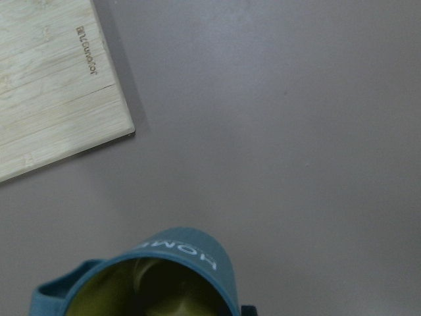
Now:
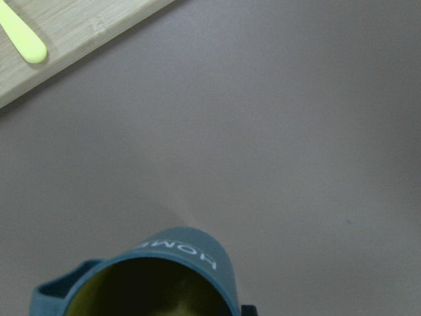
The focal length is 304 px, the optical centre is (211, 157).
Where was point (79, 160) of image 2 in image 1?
[0, 247]
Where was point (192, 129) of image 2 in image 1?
[78, 246]
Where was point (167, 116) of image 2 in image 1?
[64, 233]
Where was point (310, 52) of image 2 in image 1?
[175, 212]
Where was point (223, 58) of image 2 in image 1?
[112, 200]
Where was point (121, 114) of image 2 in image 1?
[34, 222]
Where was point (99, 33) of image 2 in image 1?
[28, 166]
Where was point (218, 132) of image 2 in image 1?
[95, 254]
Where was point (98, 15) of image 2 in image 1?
[31, 153]
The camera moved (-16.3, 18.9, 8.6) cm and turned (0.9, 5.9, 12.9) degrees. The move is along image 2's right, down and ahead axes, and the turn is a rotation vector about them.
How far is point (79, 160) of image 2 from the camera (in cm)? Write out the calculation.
In image 1: (0, 247)
Lens distortion: small
Corrected for the turn = (0, 247) rotated by (-0.9, -5.9, -12.9) degrees = (-22, 312)
Disparity in y = 312 - 160 = 152 px
Pixels from centre = 312 - 157 = 155 px
Depth = (focal length * move down - pixels from centre * move ahead) / disparity = (304 * 18.9 - 155 * 8.6) / 152 = (5745.6 - 1333) / 152 = 4412.6 / 152 = 29.0 cm
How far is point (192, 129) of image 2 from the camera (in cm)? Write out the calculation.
In image 1: (78, 246)
Lens distortion: small
Corrected for the turn = (78, 246) rotated by (-0.9, -5.9, -12.9) degrees = (64, 288)
Disparity in y = 288 - 129 = 159 px
Pixels from centre = 288 - 157 = 131 px
Depth = (focal length * move down - pixels from centre * move ahead) / disparity = (304 * 18.9 - 131 * 8.6) / 159 = (5745.6 - 1126.6) / 159 = 4619 / 159 = 29.1 cm
